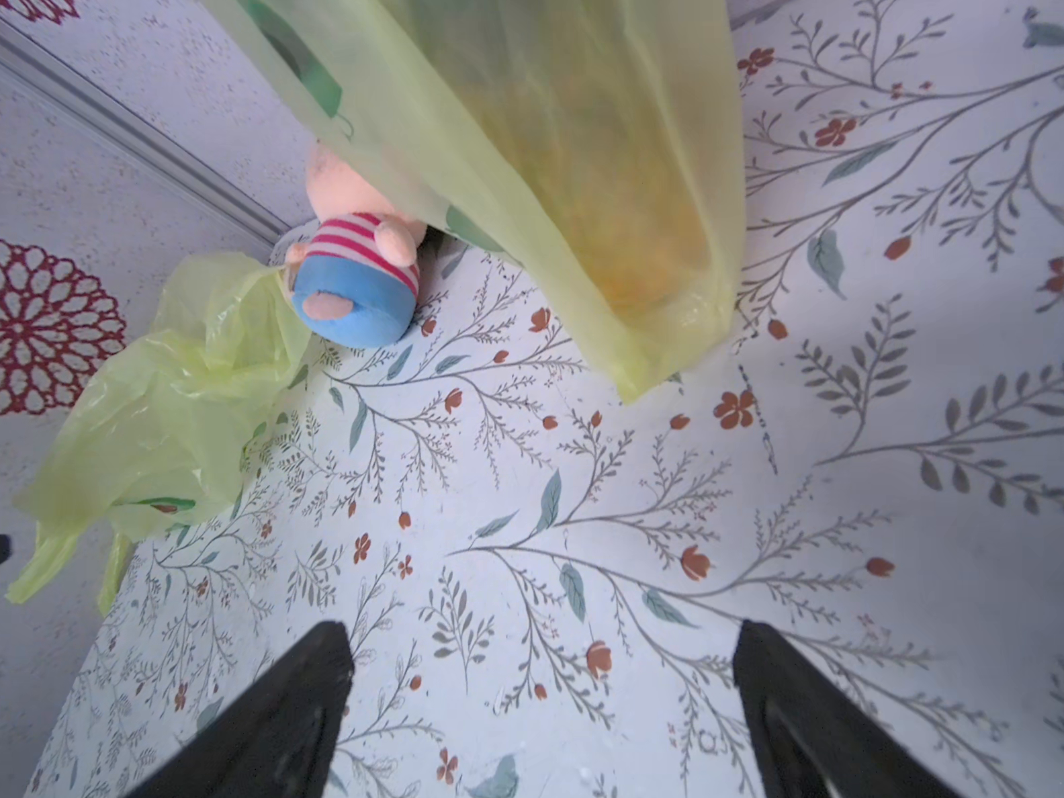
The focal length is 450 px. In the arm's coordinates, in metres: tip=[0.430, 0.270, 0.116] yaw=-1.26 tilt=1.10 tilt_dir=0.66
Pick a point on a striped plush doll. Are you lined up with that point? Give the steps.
Striped plush doll: at (354, 273)
Spot straight below the gripper: (696, 665)
Error right in the image ≈ -0.169 m
Error up in the image ≈ 0.211 m
Image right, in the arm's axes = (cos(yaw), sin(yaw)) = (cos(-1.26), sin(-1.26)) = (0.306, -0.952)
Image up, in the arm's axes = (-sin(yaw), cos(yaw)) = (0.952, 0.306)
Move = error right · image right + error up · image up = -0.169 · (0.306, -0.952) + 0.211 · (0.952, 0.306) = (0.149, 0.225) m
New position = tip + move = (0.430, 0.270) + (0.149, 0.225) = (0.579, 0.495) m
Distance to move = √(0.149² + 0.225²) = 0.270 m
Lined up (within 0.02 m)? 0.270 ≥ 0.02, so no
